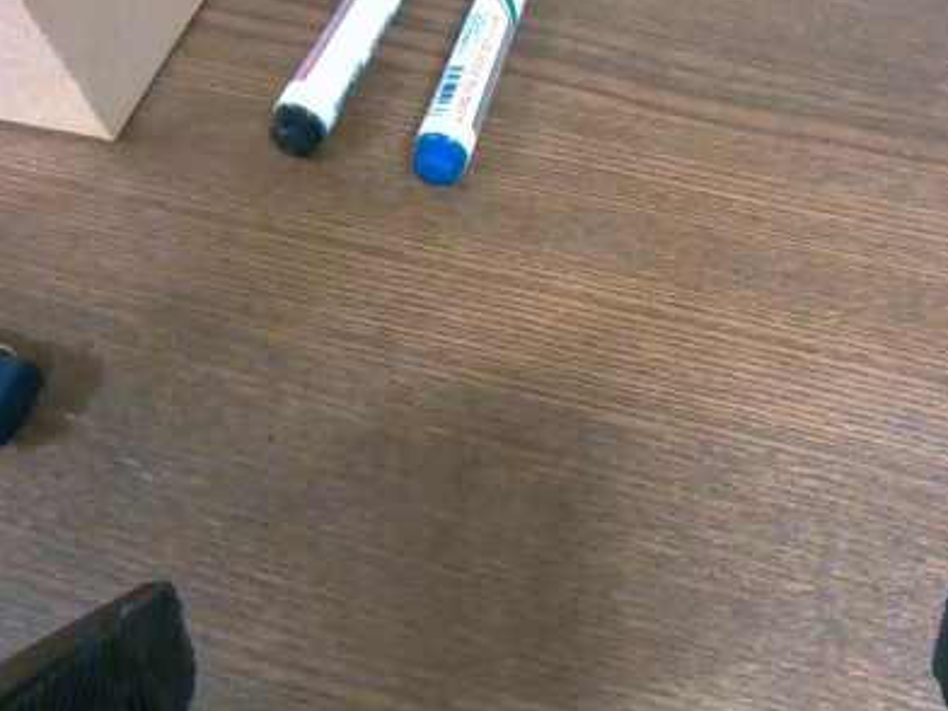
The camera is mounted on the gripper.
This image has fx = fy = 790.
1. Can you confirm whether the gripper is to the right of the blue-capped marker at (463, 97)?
Yes
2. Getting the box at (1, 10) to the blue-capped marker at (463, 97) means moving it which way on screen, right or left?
Right
